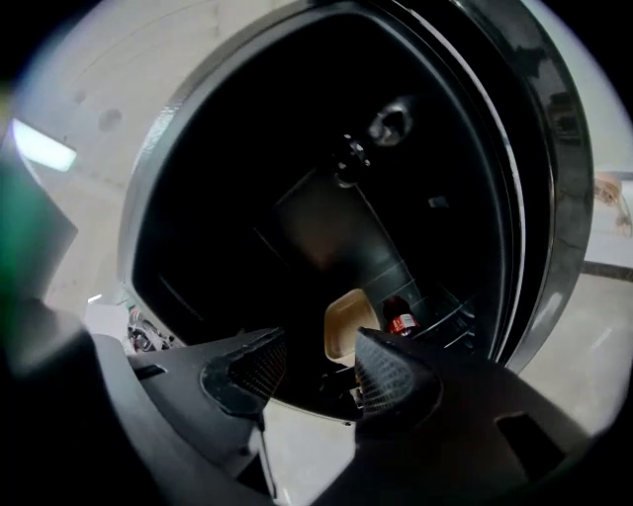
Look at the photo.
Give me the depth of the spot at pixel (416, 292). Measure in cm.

41.1 cm

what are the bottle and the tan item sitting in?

They're inside a deep black container with a shiny rim.

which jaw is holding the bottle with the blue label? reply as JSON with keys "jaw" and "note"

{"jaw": null, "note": "The bottle's label is red, not blue, and neither jaw is holding it."}

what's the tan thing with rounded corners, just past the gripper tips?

a shallow tan container

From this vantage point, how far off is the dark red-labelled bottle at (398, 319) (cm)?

26.8 cm

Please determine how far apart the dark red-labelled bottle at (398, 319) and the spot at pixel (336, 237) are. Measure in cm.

25.8 cm

